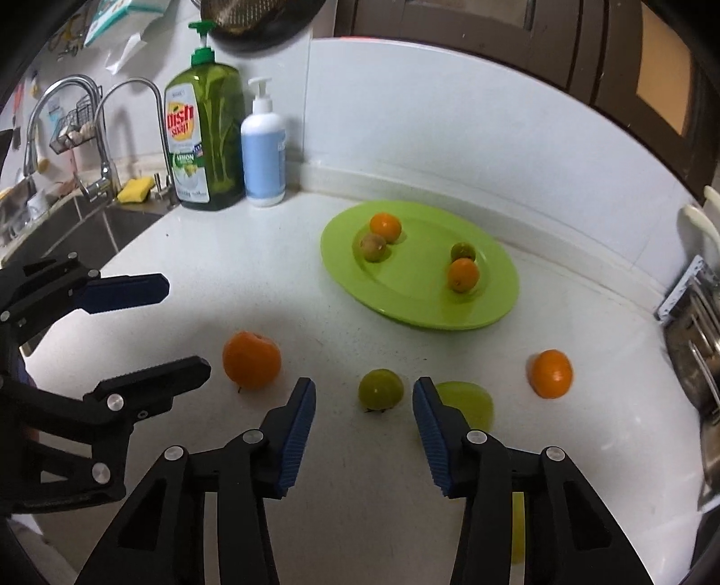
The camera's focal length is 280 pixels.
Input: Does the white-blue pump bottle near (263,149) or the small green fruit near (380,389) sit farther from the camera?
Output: white-blue pump bottle
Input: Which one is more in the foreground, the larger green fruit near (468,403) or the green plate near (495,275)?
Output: larger green fruit
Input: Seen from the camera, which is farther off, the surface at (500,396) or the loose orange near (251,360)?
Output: surface at (500,396)
